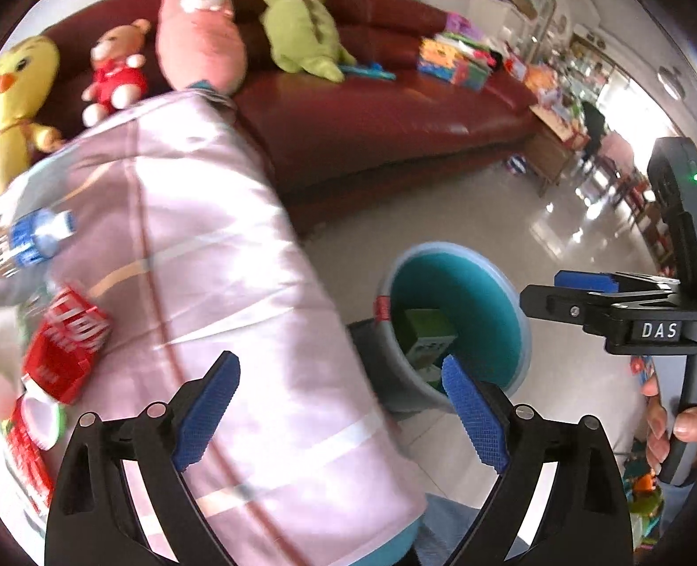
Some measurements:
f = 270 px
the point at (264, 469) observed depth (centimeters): 14
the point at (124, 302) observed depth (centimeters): 18
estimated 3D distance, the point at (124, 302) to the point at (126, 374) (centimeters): 6
